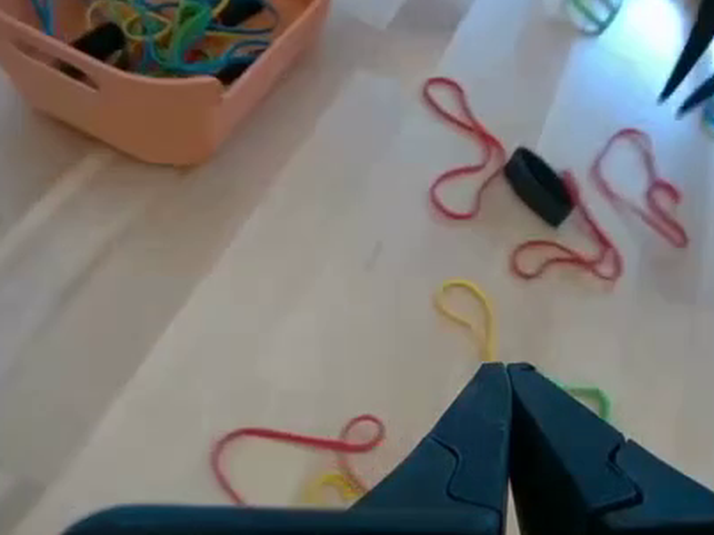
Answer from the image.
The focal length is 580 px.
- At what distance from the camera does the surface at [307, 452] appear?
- 27.4cm
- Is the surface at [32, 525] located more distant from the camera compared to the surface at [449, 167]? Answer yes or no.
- No
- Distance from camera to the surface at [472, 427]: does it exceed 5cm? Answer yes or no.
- Yes
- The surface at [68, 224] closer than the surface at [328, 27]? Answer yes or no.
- Yes
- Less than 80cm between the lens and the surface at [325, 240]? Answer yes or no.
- Yes
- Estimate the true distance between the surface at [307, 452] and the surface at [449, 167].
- 20.9cm
